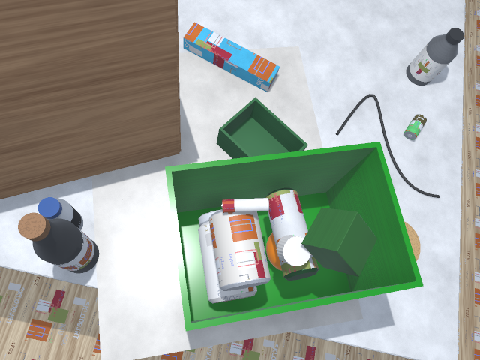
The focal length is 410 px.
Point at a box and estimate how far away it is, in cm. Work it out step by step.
Position in the image: (230, 57)
Edge pixels: (186, 33), (274, 79)
Size in the image = √((274 − 186)² + (79 − 33)²) = 99 px
Physical size ≈ 19.7 cm
Distance from the camera = focal length × physical size ÷ size in the image = 410 × 19.7 ÷ 99 = 81.6 cm
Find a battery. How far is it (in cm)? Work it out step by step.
Position in the image: (245, 205)
Edge pixels: (221, 206), (268, 204)
Size in the image = √((268 − 221)² + (206 − 204)²) = 47 px
Physical size ≈ 6.5 cm
Distance from the camera = focal length × physical size ÷ size in the image = 410 × 6.5 ÷ 47 = 56.7 cm
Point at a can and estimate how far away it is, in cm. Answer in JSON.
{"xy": [289, 224], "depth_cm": 60.4}
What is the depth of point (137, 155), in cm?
70.7
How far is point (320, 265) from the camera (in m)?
0.724
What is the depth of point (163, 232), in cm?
71.0
